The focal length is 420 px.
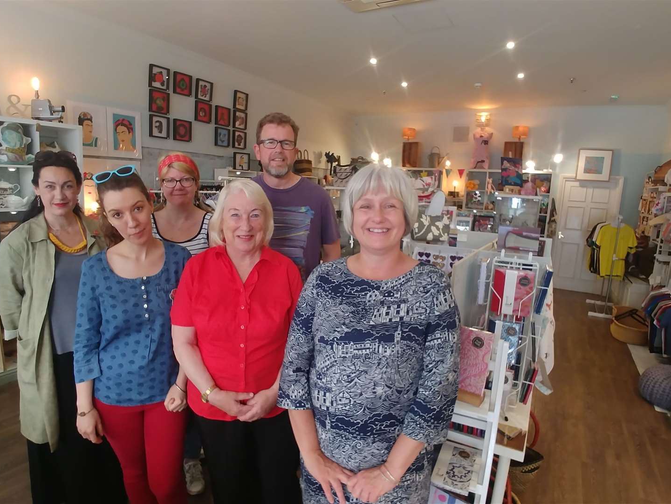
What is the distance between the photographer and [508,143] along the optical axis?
7.69 meters

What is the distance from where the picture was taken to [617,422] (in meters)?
3.31

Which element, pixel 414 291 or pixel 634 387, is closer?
pixel 414 291

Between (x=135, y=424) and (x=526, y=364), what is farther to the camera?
(x=526, y=364)

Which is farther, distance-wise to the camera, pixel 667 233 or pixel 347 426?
pixel 667 233

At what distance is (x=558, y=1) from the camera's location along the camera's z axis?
10.8ft

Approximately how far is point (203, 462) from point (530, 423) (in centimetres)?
233

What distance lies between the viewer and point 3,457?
7.74ft

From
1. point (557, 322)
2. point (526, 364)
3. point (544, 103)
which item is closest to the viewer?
point (526, 364)

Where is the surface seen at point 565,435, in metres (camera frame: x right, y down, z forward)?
(1.63, 1.30, 3.08)

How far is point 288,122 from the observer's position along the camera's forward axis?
1793 mm

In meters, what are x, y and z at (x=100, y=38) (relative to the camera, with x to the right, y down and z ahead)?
(-2.26, -2.04, 3.92)

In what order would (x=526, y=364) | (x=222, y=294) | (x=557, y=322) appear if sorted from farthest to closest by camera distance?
1. (x=557, y=322)
2. (x=526, y=364)
3. (x=222, y=294)

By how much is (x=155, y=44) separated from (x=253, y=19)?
4.36 ft

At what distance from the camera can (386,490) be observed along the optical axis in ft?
3.82

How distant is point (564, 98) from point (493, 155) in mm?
1549

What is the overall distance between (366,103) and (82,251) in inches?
259

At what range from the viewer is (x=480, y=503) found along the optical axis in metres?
1.42

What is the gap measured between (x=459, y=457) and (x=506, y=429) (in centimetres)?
30

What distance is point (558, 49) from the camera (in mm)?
4393

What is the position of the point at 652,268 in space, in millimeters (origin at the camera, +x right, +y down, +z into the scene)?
(4193, 214, 5832)

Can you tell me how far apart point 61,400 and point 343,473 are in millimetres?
1261

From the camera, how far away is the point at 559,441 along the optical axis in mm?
2987
